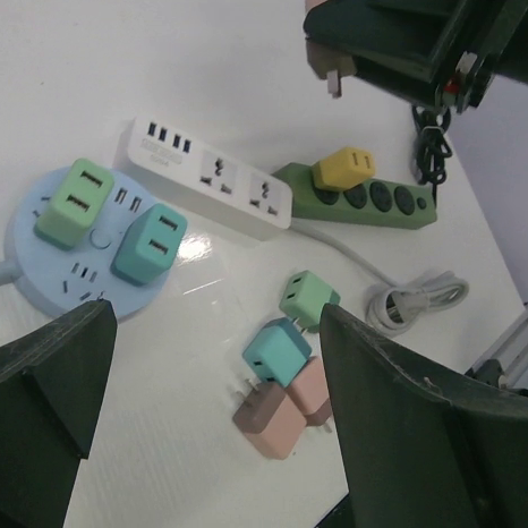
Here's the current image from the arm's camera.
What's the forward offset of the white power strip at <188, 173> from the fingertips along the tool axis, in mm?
about 190 mm
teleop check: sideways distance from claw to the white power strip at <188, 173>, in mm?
left: 31 mm
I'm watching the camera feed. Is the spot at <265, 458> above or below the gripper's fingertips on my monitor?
below
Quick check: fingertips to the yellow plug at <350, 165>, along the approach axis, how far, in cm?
about 23.4 cm
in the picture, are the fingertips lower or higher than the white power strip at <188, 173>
lower
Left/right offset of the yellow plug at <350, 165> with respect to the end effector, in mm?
right: 109 mm
